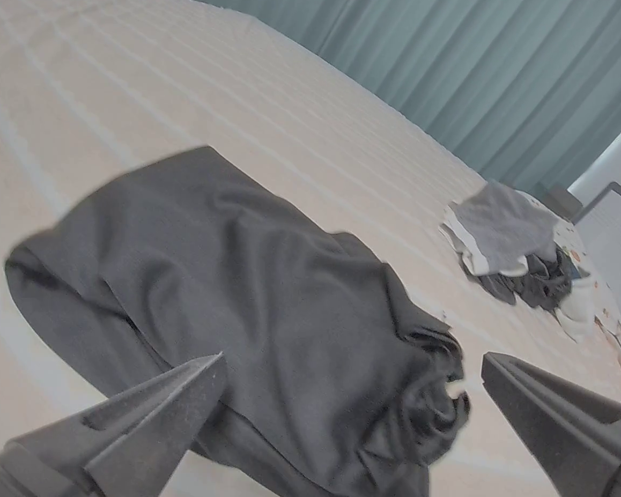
- From this vantage point, how far off is the spot at (x=295, y=115)? No need to be exact.
- Looking through the camera, the spot at (x=295, y=115) is about 0.47 m away.
- From this vantage point, how far off is the spot at (x=201, y=65)? No need to be exact.
- Looking through the camera, the spot at (x=201, y=65) is about 0.42 m away.
- From this vantage point, how far off is the spot at (x=471, y=345)? No need to be exact.
- Looking through the camera, the spot at (x=471, y=345) is about 0.28 m away.
- From this vantage point, how far off is the spot at (x=342, y=209)? No need to be exact.
- Looking through the camera, the spot at (x=342, y=209) is about 0.33 m away.
- From this vantage point, how far off is the spot at (x=462, y=141)? No need to be exact.
- Looking through the camera, the spot at (x=462, y=141) is about 1.39 m away.
